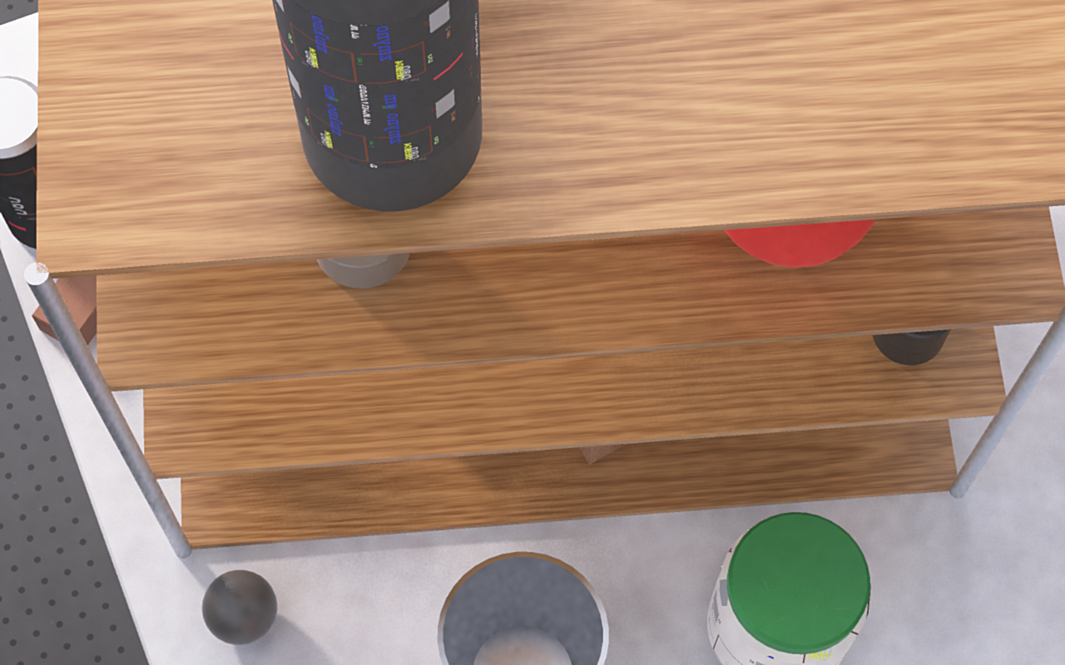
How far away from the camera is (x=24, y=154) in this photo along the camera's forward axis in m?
1.178

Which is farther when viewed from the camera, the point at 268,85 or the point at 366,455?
the point at 366,455

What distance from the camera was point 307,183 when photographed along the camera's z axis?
2.836ft

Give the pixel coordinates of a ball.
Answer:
(239, 607)

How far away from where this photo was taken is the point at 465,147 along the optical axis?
2.767 ft

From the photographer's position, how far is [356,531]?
1222 millimetres

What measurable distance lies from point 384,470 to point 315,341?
0.878 feet

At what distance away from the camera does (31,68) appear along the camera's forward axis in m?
1.343

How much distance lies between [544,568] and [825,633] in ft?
0.506

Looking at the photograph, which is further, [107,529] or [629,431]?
[107,529]

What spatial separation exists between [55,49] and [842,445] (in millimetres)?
560

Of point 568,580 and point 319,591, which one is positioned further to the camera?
point 319,591

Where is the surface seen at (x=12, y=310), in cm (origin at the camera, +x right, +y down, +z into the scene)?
(-57.1, -2.4, 228.8)

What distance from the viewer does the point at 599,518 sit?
123.3cm

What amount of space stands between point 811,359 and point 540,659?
0.782 feet

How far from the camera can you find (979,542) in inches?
48.39

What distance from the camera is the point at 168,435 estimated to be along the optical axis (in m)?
1.104

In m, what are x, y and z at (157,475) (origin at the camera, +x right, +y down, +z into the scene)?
(-0.197, 0.075, 1.095)
